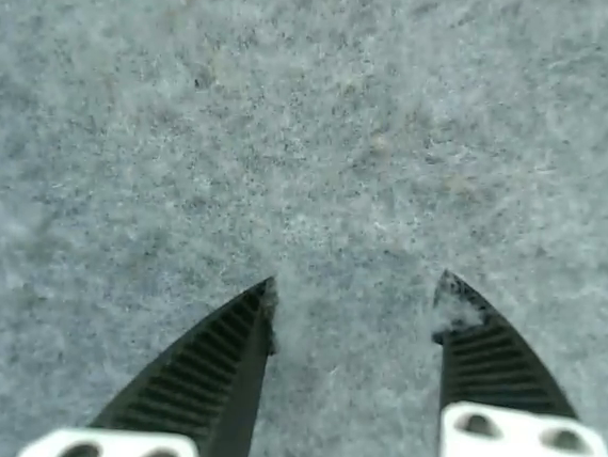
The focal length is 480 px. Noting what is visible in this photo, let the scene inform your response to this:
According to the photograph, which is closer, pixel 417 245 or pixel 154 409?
pixel 154 409

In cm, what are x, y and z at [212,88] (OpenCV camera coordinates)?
(-2.6, -3.9, 13.5)

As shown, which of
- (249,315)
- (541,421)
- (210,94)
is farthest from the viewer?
(210,94)

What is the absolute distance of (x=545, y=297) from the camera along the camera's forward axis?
12.7cm

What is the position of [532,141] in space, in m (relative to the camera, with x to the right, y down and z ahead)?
(0.061, -0.023, 0.128)

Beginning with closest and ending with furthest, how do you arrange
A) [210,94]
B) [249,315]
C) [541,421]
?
[541,421] < [249,315] < [210,94]

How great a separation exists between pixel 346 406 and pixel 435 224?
5.4 cm

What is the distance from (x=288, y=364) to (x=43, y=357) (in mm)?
69

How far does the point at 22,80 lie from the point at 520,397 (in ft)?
0.488

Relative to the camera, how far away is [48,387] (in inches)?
5.37

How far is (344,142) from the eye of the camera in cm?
13.2

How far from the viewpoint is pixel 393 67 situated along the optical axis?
13.2 cm

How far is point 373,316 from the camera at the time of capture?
0.130m

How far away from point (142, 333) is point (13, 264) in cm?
4.2

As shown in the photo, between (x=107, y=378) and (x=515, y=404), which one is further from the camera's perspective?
(x=107, y=378)

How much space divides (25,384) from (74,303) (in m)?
0.027

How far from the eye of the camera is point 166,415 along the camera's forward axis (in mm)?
83

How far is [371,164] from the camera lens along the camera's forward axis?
5.17 inches

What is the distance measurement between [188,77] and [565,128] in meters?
0.104

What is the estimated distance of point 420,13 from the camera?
0.131 metres

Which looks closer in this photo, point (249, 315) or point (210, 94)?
point (249, 315)

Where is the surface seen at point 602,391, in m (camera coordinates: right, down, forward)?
(0.077, 0.042, 0.125)

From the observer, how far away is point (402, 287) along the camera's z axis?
0.130 meters
